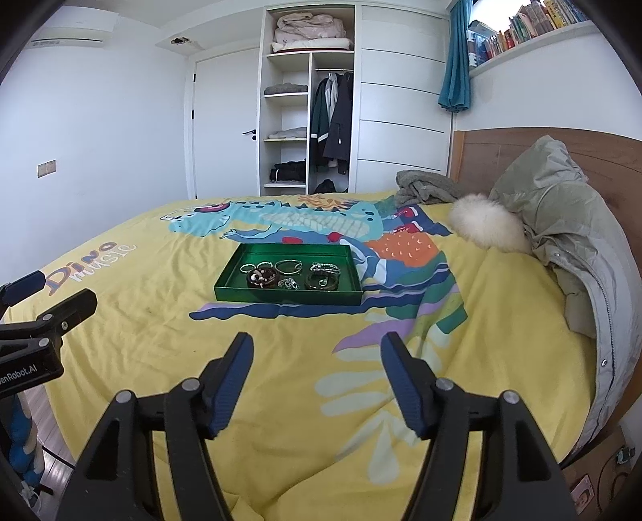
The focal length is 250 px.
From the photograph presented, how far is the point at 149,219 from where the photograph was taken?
3.345 ft

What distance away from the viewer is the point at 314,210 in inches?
42.26

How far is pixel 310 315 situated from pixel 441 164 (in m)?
1.665

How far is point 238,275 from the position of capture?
0.573m

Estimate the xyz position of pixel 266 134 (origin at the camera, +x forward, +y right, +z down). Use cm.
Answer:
(176.3, -41.9, -110.6)

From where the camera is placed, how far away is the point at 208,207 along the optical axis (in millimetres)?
1168

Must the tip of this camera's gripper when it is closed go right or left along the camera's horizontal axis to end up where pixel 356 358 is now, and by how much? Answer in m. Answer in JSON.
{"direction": "right", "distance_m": 0.059}

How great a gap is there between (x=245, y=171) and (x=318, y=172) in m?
0.871

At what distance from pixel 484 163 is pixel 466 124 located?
48.5cm

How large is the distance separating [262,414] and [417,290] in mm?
391

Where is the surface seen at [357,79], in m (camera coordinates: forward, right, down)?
(1.343, 0.284, -1.354)

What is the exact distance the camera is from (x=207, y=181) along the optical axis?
2462 millimetres

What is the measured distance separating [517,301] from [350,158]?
160.2 centimetres

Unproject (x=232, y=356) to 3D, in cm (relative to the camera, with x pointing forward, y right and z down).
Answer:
(9.0, -3.4, 3.4)

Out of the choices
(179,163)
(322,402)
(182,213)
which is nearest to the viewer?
(322,402)

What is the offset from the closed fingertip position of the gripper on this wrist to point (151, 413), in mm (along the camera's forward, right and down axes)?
(-72, -56, 11)

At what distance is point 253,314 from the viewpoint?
450mm

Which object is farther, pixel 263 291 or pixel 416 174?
pixel 416 174

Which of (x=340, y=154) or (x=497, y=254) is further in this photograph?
(x=340, y=154)

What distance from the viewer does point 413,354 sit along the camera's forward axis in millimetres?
348

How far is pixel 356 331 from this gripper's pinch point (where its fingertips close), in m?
0.300

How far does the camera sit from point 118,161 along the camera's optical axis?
143.6 cm

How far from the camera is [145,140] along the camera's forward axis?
168.4 cm

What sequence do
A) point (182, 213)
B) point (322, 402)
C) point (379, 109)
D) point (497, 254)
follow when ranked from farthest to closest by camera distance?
1. point (379, 109)
2. point (182, 213)
3. point (497, 254)
4. point (322, 402)

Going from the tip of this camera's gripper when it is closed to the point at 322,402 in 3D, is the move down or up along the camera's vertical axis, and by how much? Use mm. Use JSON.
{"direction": "down", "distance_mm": 138}

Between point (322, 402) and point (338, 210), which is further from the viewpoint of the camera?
point (338, 210)

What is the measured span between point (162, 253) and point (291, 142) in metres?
1.865
